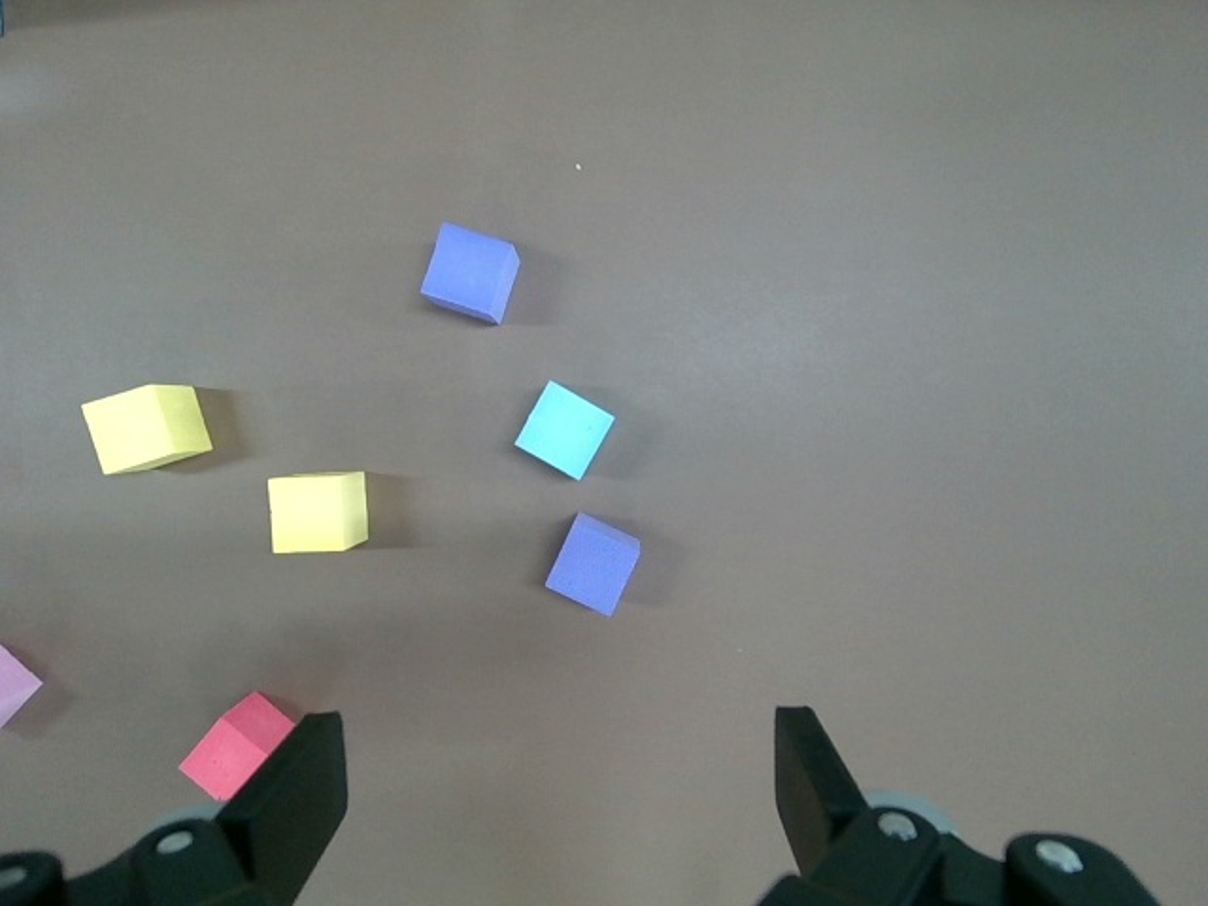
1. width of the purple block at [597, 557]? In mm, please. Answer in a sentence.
I'd say 60 mm.
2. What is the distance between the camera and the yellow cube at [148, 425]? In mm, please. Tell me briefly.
Roughly 594 mm.
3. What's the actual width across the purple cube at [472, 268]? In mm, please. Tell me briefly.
Best guess: 68 mm.
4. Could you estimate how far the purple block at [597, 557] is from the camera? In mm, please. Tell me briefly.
Somewhere near 596 mm.
